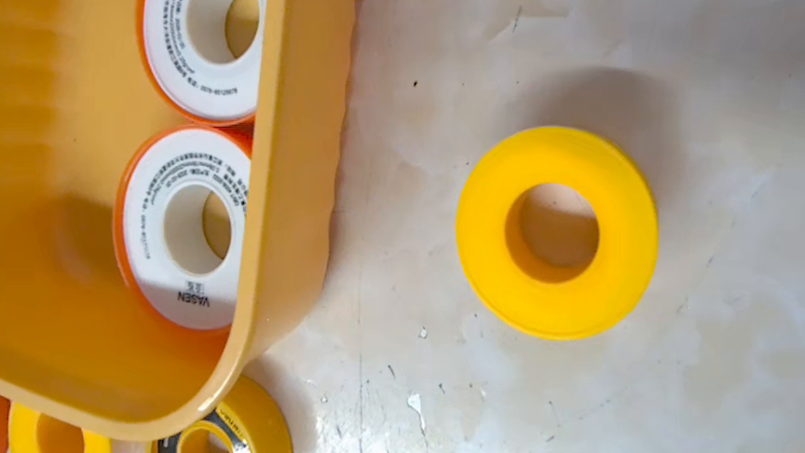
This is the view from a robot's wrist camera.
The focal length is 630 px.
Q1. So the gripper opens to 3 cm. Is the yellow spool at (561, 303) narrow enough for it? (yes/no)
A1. no

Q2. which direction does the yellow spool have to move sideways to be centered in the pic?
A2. left

